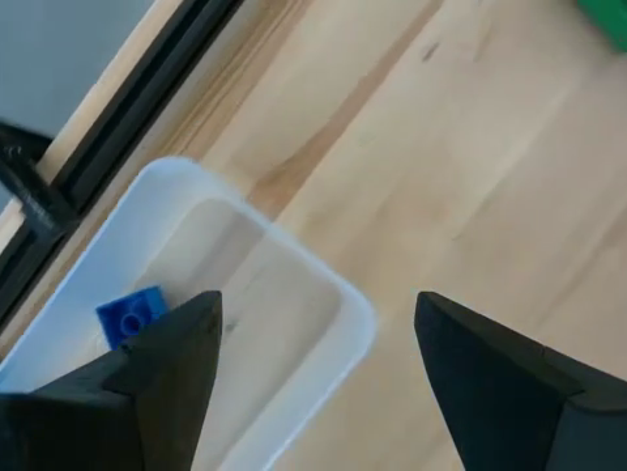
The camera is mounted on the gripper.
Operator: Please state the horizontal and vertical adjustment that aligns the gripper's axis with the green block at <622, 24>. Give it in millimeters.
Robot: 166 right, 86 up
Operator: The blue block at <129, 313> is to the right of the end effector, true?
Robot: no
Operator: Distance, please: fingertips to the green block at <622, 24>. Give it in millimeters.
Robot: 240
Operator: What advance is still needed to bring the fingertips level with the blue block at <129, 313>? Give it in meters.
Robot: 0.110
